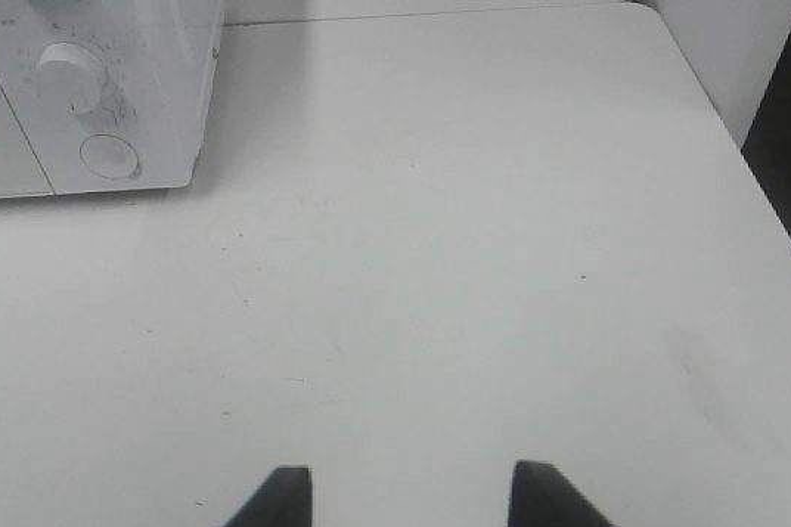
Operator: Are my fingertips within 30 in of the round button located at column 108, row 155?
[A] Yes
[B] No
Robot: A
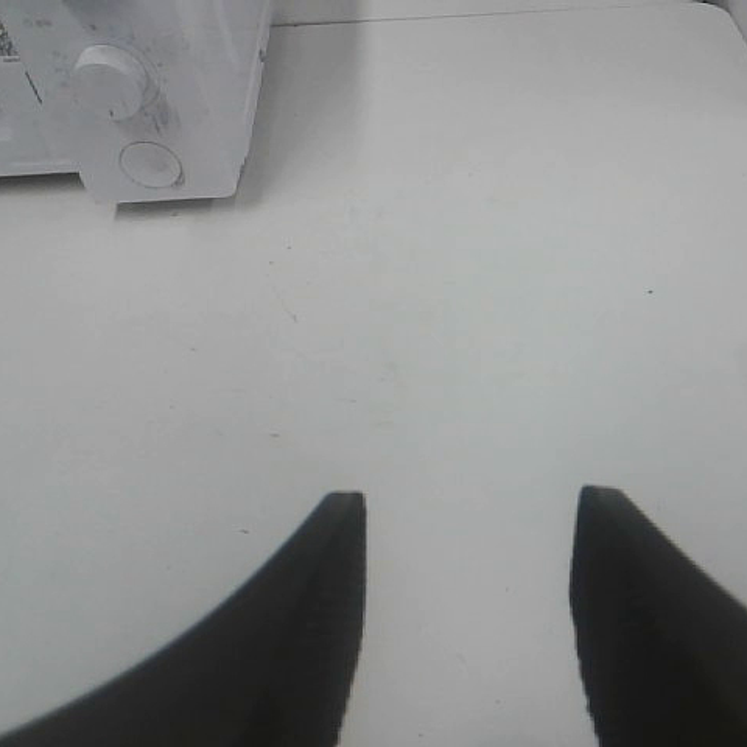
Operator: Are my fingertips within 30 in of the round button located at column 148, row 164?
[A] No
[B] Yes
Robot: B
